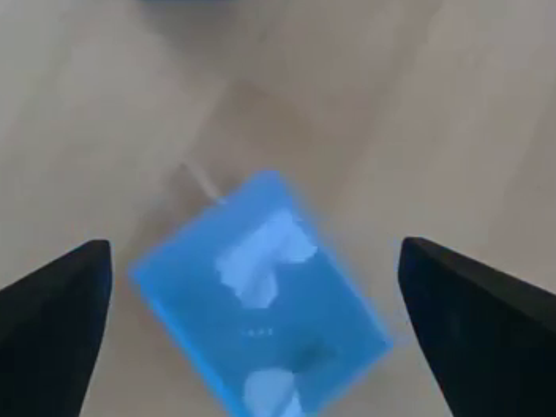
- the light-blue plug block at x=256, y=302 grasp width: 43 mm
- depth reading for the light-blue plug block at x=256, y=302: 124 mm
